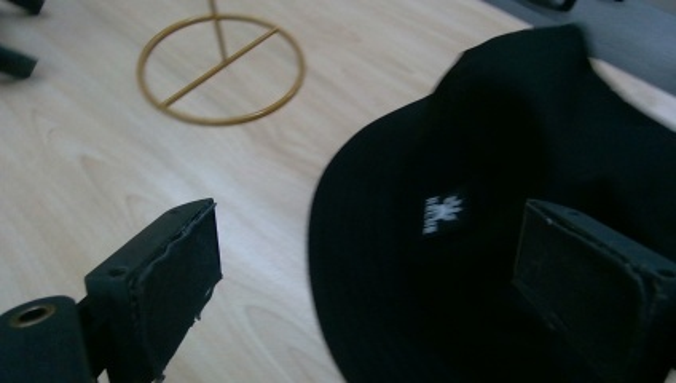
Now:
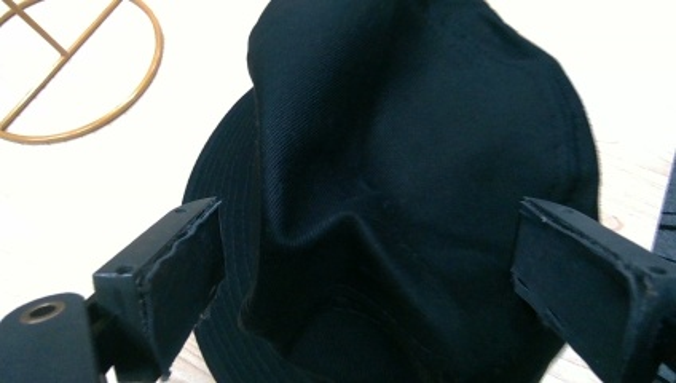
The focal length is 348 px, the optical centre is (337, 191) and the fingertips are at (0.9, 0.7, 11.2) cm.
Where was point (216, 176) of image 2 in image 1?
[351, 174]
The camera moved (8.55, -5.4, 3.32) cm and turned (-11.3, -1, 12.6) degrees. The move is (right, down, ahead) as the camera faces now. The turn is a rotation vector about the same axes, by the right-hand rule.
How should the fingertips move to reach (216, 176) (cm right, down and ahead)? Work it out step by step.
Match in image 1: (351, 174)
Lens distortion: small
Corrected for the turn = (351, 174) rotated by (11.3, 1, -12.6) degrees = (346, 101)
Parallax in x = 346 - 216 = 130 px
Pixels from centre = 346 - 337 = 9 px
Depth = (focal length * move right - pixels from centre * move ahead) / parallax = (348 * 8.55 - 9 * 3.32) / 130 = (2975.4 - 29.88) / 130 = 2945.52 / 130 = 22.7 cm
Right of the camera = (x - centre x) * depth / focal length = (216 - 337) * 22.7 / 348 = -7.9 cm
Down from the camera = (y - centre y) * depth / focal length = (176 - 191) * 22.7 / 348 = -1.0 cm
From the fingertips = (right, down, depth) - fingertips = (-7.9, -1.0, 22.7) - (0.9, 0.7, 11.2) = (-8.8, -1.7, 11.5) cm
Between the fingers? no
